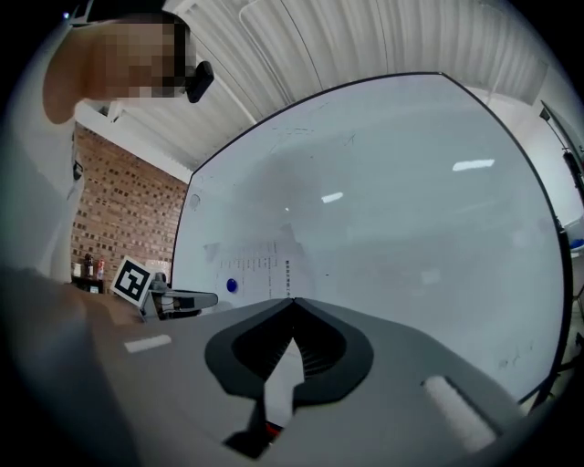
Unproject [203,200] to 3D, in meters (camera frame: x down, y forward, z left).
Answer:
(-0.116, 0.449, 0.327)

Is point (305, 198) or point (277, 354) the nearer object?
point (277, 354)

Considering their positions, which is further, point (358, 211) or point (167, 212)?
point (167, 212)

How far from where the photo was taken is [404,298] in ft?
0.45

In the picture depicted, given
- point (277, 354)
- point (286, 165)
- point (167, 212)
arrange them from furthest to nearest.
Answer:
point (167, 212) > point (286, 165) > point (277, 354)

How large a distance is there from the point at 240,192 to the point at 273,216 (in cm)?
14.5

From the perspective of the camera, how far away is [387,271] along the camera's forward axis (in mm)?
156

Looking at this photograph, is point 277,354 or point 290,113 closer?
point 277,354

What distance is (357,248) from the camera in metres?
0.18

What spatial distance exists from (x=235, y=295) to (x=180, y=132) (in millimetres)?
1957

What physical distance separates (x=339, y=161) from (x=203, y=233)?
417mm

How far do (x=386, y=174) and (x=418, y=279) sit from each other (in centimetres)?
16.1

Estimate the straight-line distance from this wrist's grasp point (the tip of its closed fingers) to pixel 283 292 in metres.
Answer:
0.12

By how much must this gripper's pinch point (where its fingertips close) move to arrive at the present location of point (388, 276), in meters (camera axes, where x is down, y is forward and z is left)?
(0.006, 0.047, -0.131)

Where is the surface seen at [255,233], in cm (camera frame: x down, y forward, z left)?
(0.5, 27.7, 7.6)

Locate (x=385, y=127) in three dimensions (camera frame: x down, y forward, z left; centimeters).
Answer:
(-20.6, 20.2, -18.2)

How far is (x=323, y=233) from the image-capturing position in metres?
0.21

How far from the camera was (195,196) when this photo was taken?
503 mm

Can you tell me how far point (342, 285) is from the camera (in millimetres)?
178

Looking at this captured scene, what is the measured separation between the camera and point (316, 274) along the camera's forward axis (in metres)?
0.20

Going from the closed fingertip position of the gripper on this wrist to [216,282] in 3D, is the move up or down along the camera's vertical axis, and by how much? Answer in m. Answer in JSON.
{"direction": "down", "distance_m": 0.071}

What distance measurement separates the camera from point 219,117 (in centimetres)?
112.6

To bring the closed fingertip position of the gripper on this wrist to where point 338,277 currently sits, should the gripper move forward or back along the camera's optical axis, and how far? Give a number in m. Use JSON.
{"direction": "forward", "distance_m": 0.077}

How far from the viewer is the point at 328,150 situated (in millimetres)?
249

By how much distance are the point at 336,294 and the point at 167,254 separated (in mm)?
1975

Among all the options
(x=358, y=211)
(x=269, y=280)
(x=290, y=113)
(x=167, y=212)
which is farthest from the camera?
(x=167, y=212)

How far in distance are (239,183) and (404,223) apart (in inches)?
15.03
